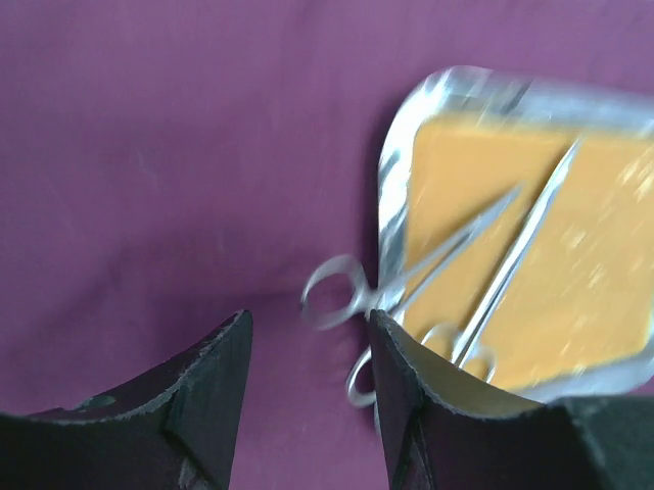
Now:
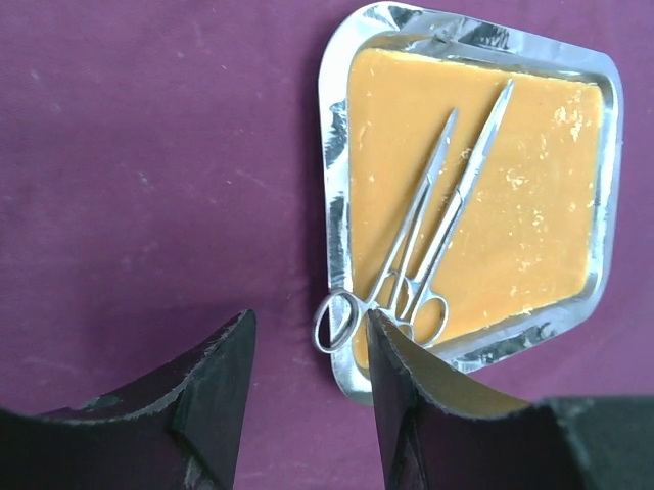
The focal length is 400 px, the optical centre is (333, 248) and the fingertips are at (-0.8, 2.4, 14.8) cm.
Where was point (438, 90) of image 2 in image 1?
[501, 153]
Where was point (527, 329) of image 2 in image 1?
[579, 385]
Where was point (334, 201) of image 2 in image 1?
[388, 252]
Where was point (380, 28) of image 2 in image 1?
[448, 95]
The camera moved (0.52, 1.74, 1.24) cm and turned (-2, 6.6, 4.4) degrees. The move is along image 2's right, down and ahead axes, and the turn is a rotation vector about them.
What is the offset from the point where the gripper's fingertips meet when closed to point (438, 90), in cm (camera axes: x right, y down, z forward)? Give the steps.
In image 1: (501, 153)
Lens distortion: small
Corrected for the turn = (501, 153) rotated by (2, -6.6, -4.4) degrees = (442, 132)
Disparity in y = 132 - 90 = 42 px
Pixels from centre = 132 - 248 = -116 px
Depth = (focal length * move down - pixels from centre * move ahead) / disparity = (400 * 1.74 - (-116) * 1.24) / 42 = (696 - (-143.84)) / 42 = 839.84 / 42 = 20.0 cm
Right of the camera = (x - centre x) * depth / focal length = (438 - 333) * 20.0 / 400 = 5.2 cm
Down from the camera = (y - centre y) * depth / focal length = (90 - 248) * 20.0 / 400 = -7.9 cm
From the fingertips = (right, down, depth) - fingertips = (5.2, -7.9, 20.0) - (-0.8, 2.4, 14.8) = (6.0, -10.3, 5.2) cm
Between the fingers? no
